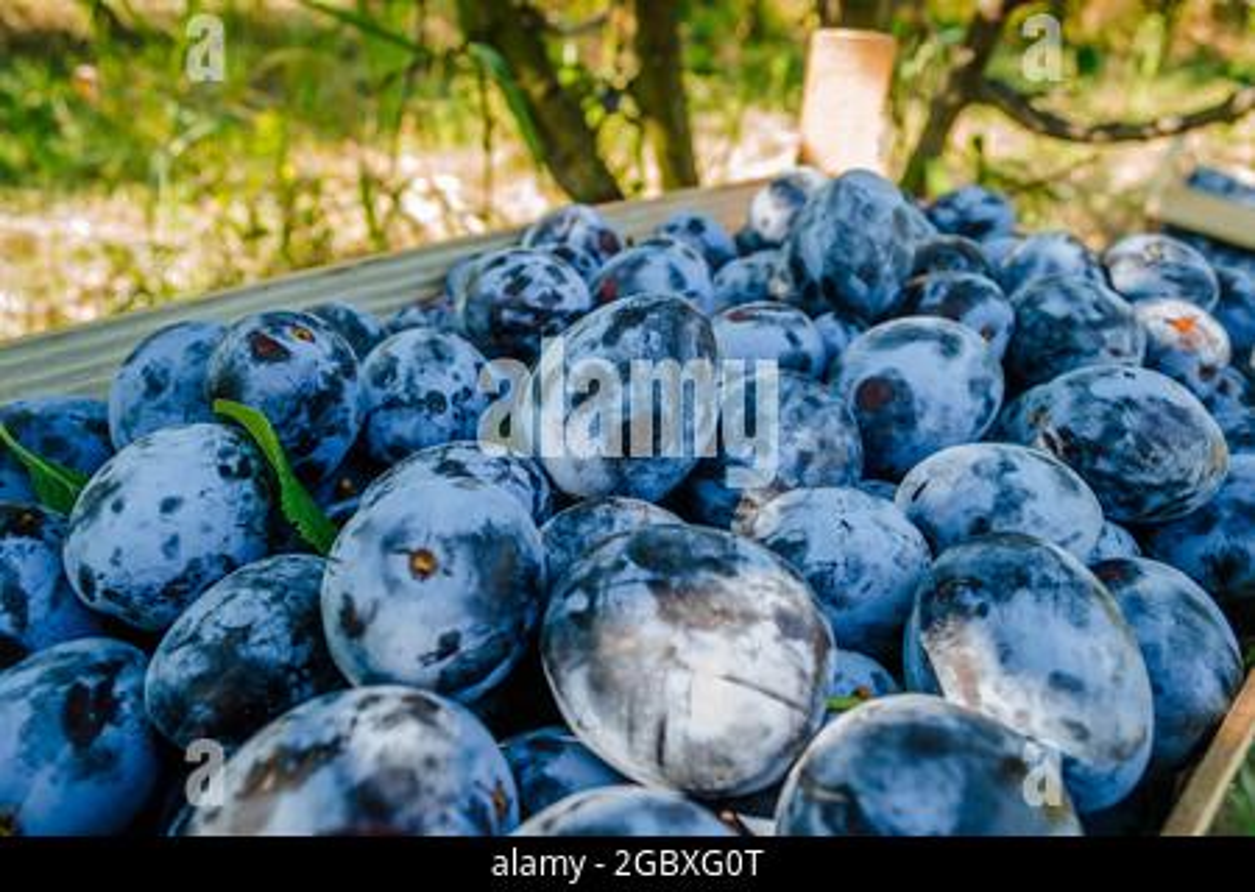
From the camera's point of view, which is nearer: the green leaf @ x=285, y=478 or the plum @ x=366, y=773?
I'd say the plum.

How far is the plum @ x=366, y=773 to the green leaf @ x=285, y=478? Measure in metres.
About 0.075 metres apart.

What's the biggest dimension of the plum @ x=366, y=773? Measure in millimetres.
About 45 millimetres.

